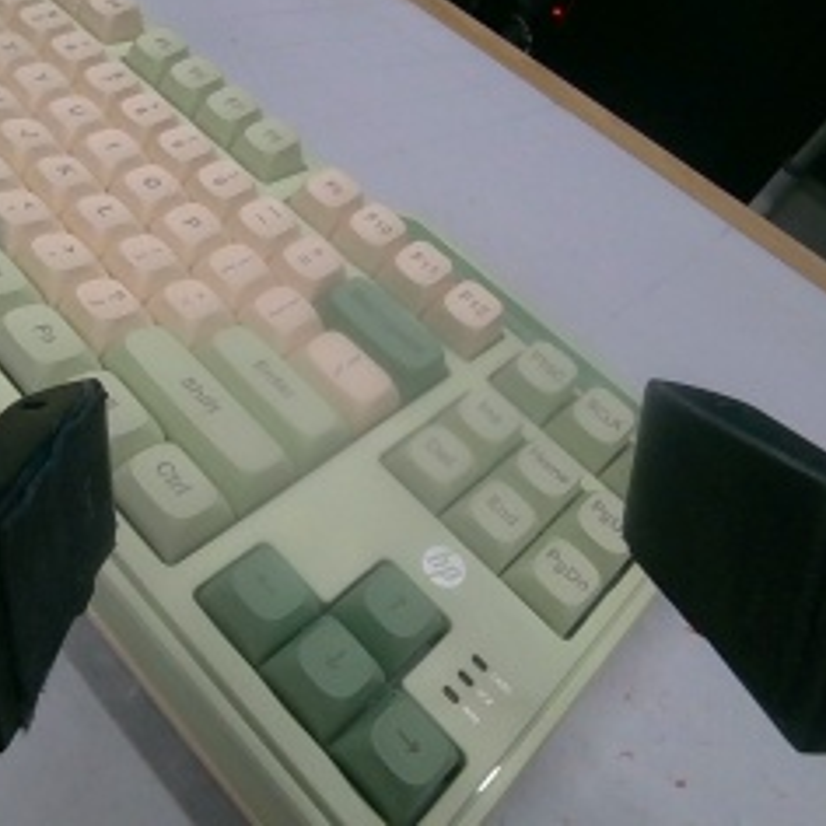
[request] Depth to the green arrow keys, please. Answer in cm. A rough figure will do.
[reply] Maybe 14 cm.
